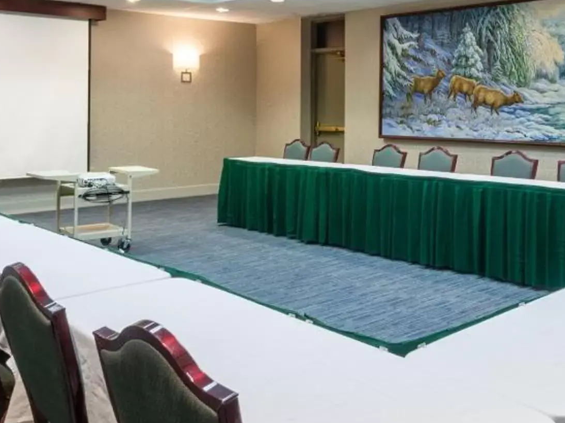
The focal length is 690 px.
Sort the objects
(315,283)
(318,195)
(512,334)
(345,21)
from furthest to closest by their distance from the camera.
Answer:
(345,21) > (318,195) > (315,283) > (512,334)

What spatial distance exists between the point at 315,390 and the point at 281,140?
9.21 meters

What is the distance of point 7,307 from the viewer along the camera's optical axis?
195 cm

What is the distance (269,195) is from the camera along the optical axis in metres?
7.45

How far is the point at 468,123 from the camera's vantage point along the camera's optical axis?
7670mm

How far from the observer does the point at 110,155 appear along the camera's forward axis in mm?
9794

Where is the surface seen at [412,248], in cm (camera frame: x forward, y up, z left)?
(588, -31, -114)

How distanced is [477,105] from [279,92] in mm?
3865

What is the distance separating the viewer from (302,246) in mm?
6808

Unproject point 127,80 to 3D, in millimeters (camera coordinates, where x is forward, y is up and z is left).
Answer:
(9814, 1824, 2010)

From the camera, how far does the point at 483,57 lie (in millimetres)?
7384

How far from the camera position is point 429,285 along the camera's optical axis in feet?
17.0

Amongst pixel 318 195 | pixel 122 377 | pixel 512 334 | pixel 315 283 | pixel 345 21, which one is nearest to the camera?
pixel 122 377

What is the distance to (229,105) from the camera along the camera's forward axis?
1084 centimetres

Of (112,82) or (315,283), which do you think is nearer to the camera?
(315,283)

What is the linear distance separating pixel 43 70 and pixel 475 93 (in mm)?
5239

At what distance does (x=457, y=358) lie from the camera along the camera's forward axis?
5.75ft

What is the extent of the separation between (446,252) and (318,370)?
4056 millimetres

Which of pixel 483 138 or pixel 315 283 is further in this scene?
pixel 483 138

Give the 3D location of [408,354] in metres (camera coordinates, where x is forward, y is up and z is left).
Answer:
(1.82, -0.37, -0.34)

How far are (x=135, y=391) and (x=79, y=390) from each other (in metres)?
0.42

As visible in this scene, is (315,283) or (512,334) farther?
(315,283)

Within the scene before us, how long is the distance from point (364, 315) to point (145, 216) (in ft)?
16.0
